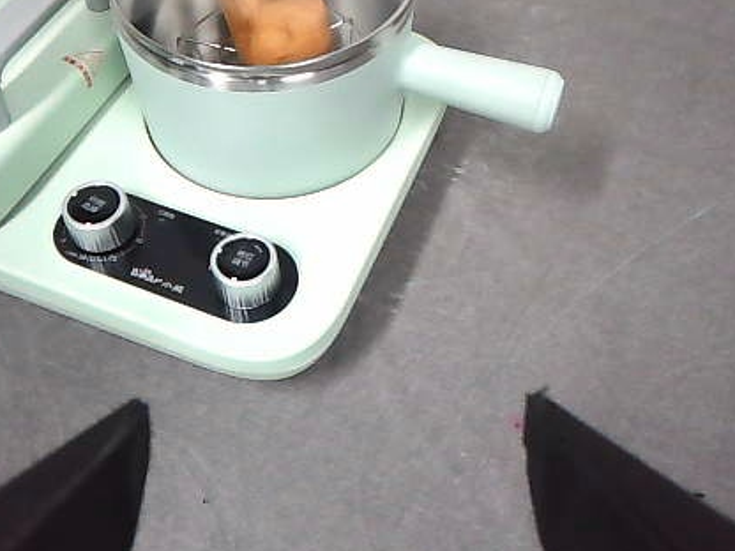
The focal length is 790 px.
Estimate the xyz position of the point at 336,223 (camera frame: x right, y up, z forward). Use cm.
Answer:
(-1.6, 2.8, 41.9)

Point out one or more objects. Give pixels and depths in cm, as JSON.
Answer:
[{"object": "tabletop", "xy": [674, 343], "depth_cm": 44.7}, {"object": "brushed silver-grey handle", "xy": [22, 30], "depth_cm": 39.3}]

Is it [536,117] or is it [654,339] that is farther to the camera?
[654,339]

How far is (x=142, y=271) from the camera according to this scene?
397 millimetres

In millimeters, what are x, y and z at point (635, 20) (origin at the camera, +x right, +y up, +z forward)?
(201, 192, 600)

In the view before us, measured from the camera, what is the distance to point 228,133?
1.269 feet

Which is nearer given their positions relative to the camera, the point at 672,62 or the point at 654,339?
the point at 654,339

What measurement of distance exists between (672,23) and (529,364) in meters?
0.319

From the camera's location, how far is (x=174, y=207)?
422 mm

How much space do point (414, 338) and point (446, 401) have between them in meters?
0.041

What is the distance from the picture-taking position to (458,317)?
1.485 ft

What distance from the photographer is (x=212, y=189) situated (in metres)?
0.428

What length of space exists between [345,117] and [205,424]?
17.3 cm

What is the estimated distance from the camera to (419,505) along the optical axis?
15.49 inches

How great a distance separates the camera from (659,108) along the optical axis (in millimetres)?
549

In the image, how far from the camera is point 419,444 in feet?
1.348

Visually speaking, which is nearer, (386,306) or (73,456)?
(73,456)

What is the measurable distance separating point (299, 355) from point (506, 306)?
13.7 centimetres
